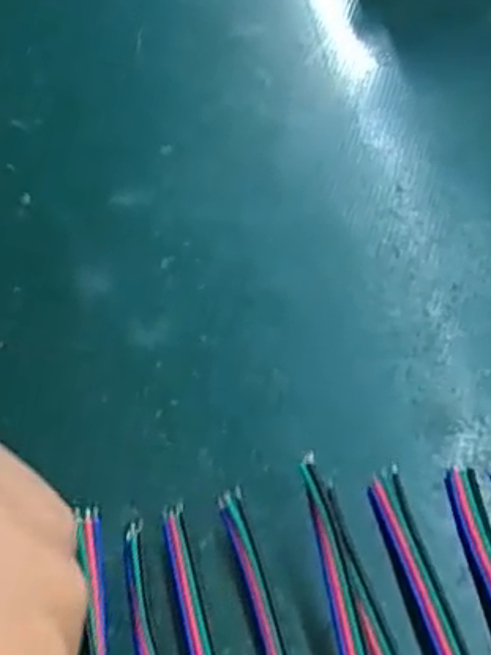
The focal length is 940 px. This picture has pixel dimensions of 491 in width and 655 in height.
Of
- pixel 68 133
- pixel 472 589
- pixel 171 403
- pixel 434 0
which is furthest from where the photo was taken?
pixel 434 0

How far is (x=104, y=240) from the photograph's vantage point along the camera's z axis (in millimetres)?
263

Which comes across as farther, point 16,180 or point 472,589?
point 16,180

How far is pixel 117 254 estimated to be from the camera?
0.260m

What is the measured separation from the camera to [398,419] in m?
0.229

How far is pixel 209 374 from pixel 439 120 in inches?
4.46

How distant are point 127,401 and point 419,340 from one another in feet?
0.248

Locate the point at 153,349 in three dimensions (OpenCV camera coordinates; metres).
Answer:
(-0.024, 0.006, 0.245)

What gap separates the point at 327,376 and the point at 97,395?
0.059 meters

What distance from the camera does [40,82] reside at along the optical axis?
1.012 feet

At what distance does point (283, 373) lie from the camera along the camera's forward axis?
0.236 m

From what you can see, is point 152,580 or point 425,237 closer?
point 152,580

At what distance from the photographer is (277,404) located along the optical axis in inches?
9.12

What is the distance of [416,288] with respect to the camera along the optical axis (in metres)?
0.250

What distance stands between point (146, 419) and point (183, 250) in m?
0.051

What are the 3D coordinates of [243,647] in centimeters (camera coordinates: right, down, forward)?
(0.0, 6.7, 20.1)

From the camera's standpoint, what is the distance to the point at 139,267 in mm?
257

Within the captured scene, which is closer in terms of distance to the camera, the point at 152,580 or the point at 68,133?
the point at 152,580

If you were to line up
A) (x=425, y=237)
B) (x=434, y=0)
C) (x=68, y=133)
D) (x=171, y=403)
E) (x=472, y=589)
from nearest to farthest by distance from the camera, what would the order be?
(x=472, y=589) → (x=171, y=403) → (x=425, y=237) → (x=68, y=133) → (x=434, y=0)

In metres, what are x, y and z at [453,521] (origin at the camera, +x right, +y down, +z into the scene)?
(0.046, 0.043, 0.213)

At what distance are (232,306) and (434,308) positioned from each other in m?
0.052

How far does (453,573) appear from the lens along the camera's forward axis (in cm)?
20.6

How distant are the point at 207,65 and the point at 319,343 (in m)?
0.117
